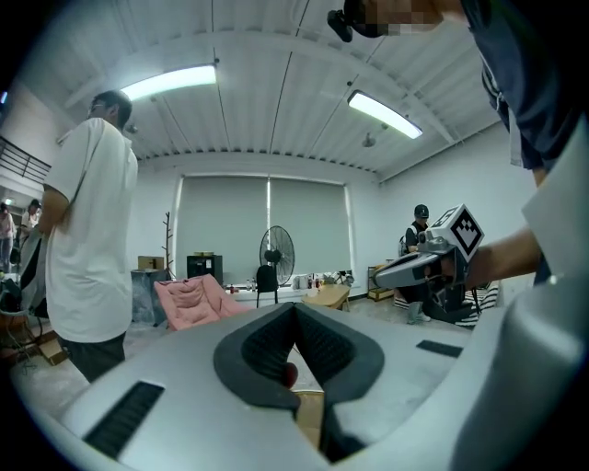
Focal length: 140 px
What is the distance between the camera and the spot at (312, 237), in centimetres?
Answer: Around 280.9 cm
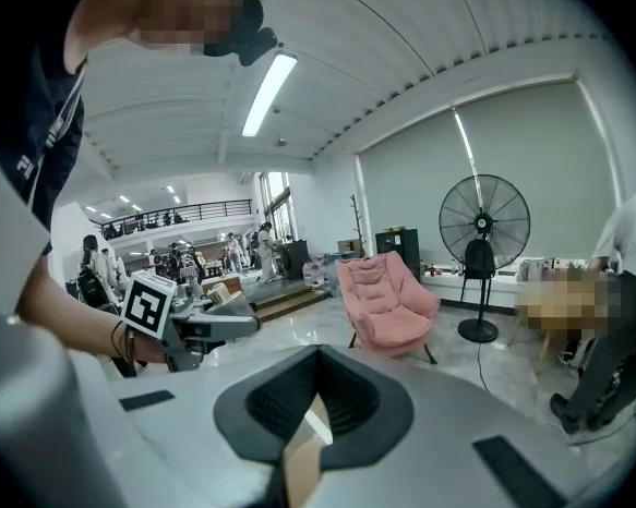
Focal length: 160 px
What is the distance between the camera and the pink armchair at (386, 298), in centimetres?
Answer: Around 137.8 cm
